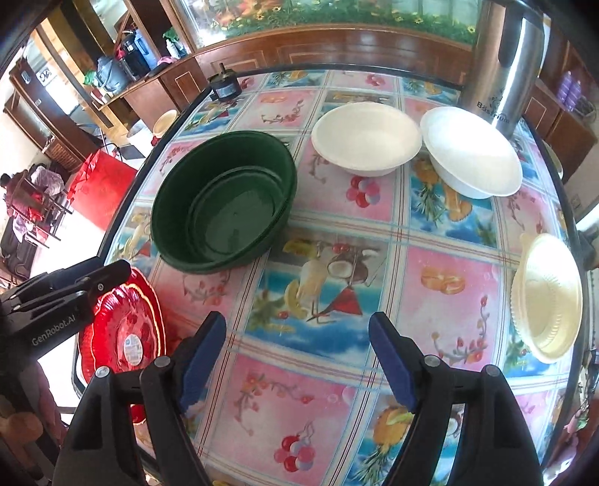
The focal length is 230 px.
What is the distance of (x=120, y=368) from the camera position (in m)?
0.221

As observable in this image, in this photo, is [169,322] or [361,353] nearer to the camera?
[361,353]

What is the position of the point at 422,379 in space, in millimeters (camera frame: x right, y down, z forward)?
(45, 45, 65)

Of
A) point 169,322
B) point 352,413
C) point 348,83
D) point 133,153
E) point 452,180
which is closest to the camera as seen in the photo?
point 352,413

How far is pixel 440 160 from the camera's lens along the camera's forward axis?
0.197 metres

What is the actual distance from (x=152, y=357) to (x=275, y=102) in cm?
45.4

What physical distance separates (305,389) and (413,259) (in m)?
0.167

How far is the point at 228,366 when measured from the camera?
0.687 ft

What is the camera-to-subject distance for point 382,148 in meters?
0.265

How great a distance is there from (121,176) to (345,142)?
65.9cm

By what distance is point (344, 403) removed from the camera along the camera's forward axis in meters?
0.177

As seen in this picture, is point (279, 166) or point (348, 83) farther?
point (348, 83)

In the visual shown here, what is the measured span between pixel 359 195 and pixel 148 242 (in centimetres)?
30.1

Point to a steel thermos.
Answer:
(502, 67)

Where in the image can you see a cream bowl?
[547,295]

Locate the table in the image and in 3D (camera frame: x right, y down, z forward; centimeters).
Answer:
[337, 277], at (4.0, 2.4, 22.4)

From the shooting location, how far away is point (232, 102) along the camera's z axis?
397mm

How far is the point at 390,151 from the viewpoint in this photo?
0.853ft

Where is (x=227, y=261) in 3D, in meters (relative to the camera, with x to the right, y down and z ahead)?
(-0.058, 0.007, 0.186)

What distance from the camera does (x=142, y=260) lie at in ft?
0.928
